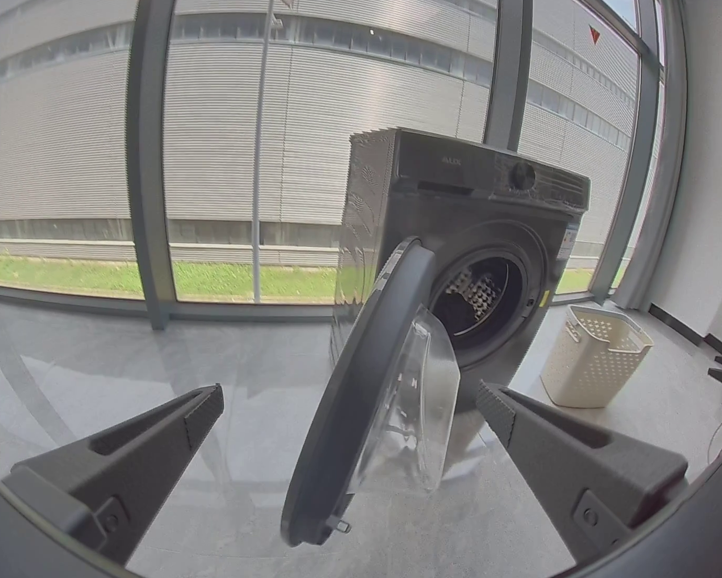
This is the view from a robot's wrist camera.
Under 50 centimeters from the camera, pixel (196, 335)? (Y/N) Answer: N
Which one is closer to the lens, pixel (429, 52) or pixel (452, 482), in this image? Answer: pixel (452, 482)
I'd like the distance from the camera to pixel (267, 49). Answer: approximately 72.3 centimeters
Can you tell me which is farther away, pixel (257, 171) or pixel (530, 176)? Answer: pixel (257, 171)
